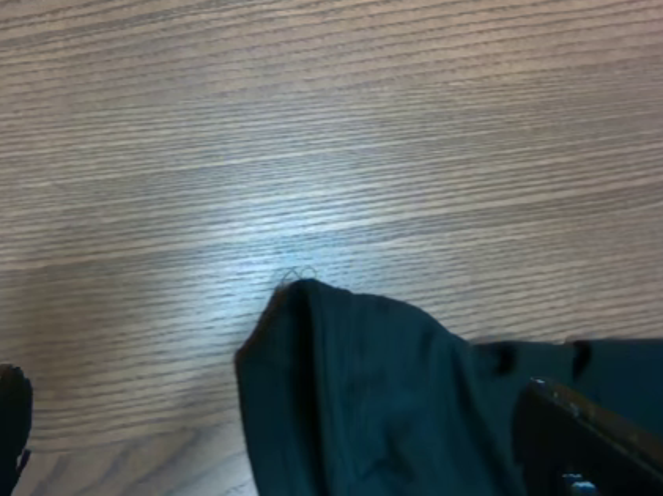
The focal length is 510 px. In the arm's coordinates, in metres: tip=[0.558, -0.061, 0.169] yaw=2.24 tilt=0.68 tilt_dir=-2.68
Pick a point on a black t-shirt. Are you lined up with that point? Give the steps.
Black t-shirt: at (400, 388)
Spot straight below the gripper: (216, 348)
Error right in the image ≈ 0.086 m
Error up in the image ≈ -0.017 m
Image right, in the arm's axes = (cos(yaw), sin(yaw)) = (cos(2.24), sin(2.24)) = (-0.620, 0.784)
Image up, in the arm's axes = (-sin(yaw), cos(yaw)) = (-0.784, -0.620)
Move = error right × image right + error up × image up = 0.086 × (-0.620, 0.784) + (-0.017) × (-0.784, -0.620) = (-0.040, 0.078) m
New position = tip + move = (0.558, -0.061) + (-0.040, 0.078) = (0.518, 0.017) m
Distance to move = √((-0.040)² + 0.078²) = 0.088 m
Lined up (within 0.02 m)? 0.088 ≥ 0.02, so no
